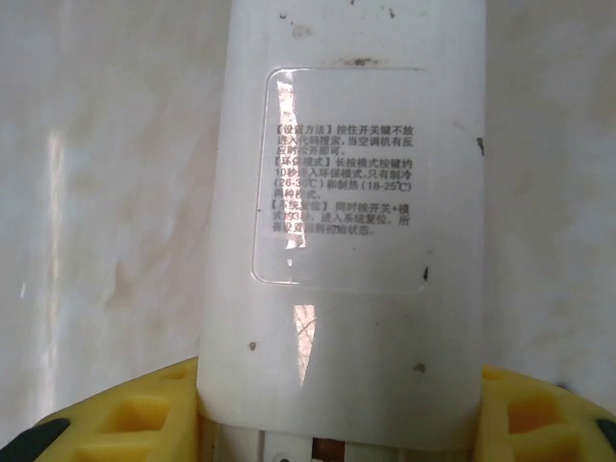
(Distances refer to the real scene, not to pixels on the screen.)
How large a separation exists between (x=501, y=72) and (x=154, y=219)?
0.276 metres

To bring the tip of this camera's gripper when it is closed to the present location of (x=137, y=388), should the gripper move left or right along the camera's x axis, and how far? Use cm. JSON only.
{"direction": "left", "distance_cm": 3.4}

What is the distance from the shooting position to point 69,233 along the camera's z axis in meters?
0.203

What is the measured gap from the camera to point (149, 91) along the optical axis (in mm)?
226

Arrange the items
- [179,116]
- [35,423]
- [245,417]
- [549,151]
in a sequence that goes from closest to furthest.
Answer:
[245,417], [35,423], [179,116], [549,151]

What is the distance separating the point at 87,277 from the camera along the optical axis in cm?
20.1

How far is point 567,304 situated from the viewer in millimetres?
269

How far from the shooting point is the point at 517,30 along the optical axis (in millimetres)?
302

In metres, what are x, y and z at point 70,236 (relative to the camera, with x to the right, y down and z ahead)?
(-0.128, 0.001, 0.203)

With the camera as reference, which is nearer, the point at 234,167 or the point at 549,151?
the point at 234,167

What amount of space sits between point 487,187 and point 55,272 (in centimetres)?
27.6

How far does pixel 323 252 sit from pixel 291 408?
0.028 metres

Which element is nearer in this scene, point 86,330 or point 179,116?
point 86,330

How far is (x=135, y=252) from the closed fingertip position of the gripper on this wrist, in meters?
0.153

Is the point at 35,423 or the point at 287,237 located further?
the point at 35,423

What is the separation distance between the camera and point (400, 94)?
0.068 m

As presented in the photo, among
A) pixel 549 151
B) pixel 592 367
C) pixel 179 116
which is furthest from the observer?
pixel 549 151

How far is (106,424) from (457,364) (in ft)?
0.197

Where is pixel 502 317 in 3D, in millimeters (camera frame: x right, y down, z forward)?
(132, 56, 255)

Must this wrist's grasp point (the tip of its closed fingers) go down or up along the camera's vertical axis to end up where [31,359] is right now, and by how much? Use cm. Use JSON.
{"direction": "down", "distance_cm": 2.8}

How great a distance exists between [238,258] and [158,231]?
0.525 feet

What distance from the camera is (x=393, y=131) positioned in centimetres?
6.8

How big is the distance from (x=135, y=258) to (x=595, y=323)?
0.315 metres

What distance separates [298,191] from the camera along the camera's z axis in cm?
6.9

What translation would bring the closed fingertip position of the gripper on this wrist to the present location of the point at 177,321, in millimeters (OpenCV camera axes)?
(-73, 13, 115)

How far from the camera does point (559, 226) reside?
0.915ft

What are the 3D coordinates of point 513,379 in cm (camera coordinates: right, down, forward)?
(4.1, 2.9, 7.5)
